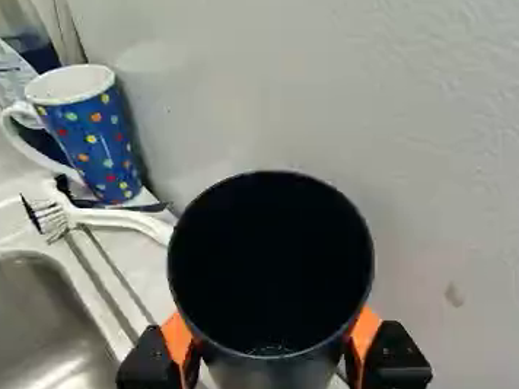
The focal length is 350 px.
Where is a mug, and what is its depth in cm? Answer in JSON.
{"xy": [75, 101], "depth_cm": 33.4}
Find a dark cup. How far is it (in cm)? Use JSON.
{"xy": [270, 252], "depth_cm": 18.9}
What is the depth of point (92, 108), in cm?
34.8
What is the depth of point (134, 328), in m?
0.327
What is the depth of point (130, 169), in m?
0.425
